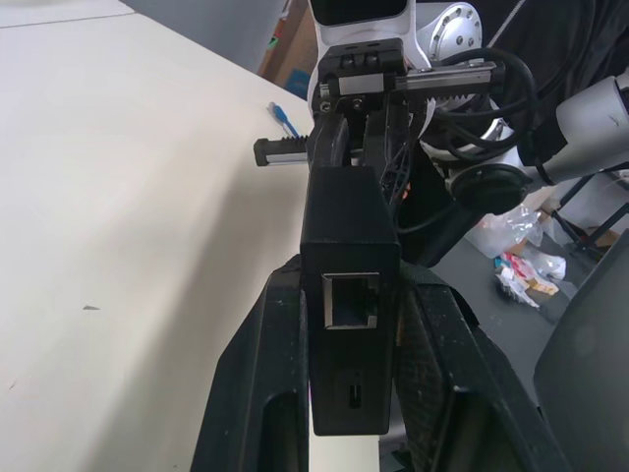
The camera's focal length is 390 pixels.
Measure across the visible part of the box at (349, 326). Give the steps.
Actual size ≈ 6.9 cm
Edges: (349, 167), (349, 434)
Apparent size = 434 - 167 = 267 px
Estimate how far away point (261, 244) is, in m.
0.29
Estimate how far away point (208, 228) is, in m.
0.28
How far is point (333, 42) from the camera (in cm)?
17.1
